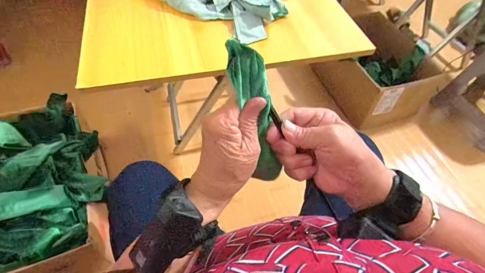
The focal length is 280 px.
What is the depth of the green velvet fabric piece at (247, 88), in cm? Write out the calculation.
Endpoints: (236, 39), (265, 180)
Real size ≈ 14.1 cm
Size in pixels = sqrt((265 - 236)^2 + (180 - 39)^2) = 144 px
Depth = focal length * real size / size in pixels = 280 * 14.1 / 144 = 27.4 cm
